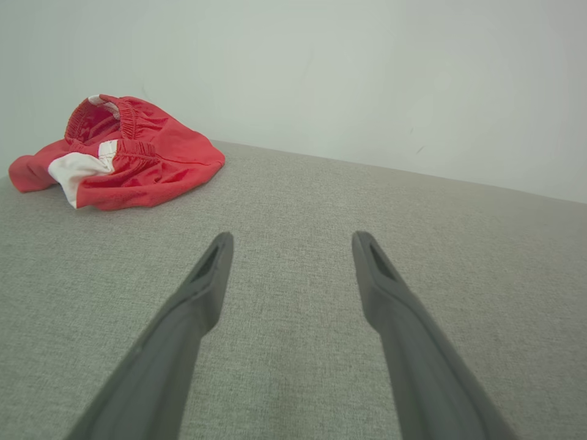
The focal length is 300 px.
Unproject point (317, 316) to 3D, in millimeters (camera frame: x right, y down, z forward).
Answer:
(17, 69, 206)

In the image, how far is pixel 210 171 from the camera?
1.107 ft

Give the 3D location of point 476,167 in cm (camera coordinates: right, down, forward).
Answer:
(40.8, -11.6, 65.9)

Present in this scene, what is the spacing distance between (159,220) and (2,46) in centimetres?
64.1

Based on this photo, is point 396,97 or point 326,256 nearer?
point 326,256

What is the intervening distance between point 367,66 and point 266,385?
577 mm

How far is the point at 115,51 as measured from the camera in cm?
56.1

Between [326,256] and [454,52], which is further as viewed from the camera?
[454,52]

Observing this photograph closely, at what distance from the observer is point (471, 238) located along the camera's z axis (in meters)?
0.312

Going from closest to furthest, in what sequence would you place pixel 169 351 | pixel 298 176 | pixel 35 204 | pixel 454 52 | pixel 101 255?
pixel 169 351 < pixel 101 255 < pixel 35 204 < pixel 298 176 < pixel 454 52

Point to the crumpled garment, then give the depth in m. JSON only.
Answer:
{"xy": [135, 162], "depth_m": 0.281}

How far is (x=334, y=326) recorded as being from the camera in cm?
20.2

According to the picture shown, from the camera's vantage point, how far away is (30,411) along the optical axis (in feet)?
0.463

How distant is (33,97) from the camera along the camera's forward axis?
1.981 ft

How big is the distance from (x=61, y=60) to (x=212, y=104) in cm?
30.8

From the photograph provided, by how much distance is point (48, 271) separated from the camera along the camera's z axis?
8.12 inches

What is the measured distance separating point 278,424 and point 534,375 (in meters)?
0.179

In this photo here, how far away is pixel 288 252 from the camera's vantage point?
0.251 meters
